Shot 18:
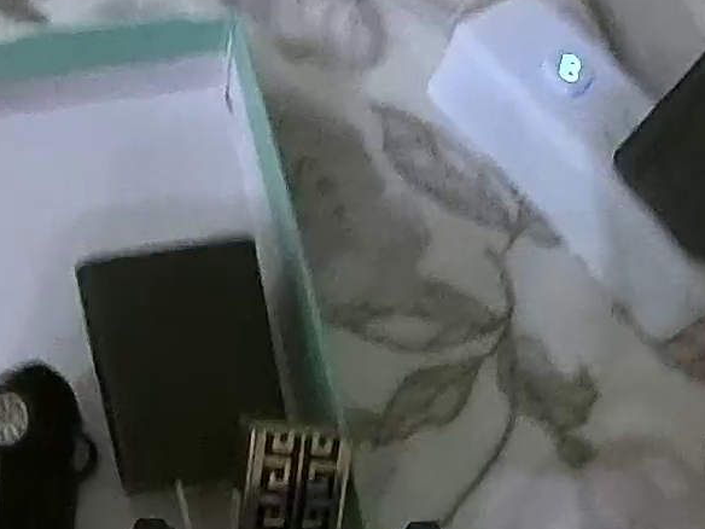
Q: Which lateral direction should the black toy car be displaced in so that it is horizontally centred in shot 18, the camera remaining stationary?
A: right
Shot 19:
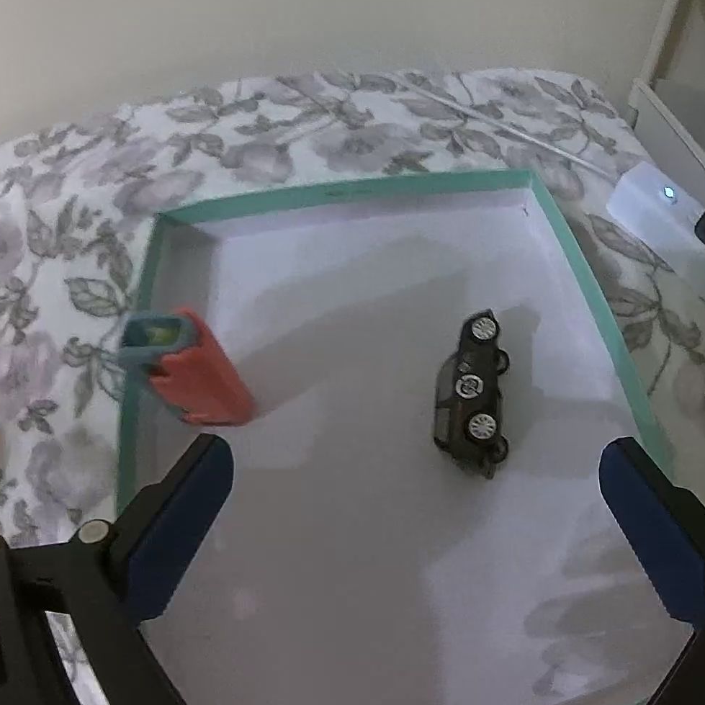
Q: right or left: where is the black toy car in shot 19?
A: right
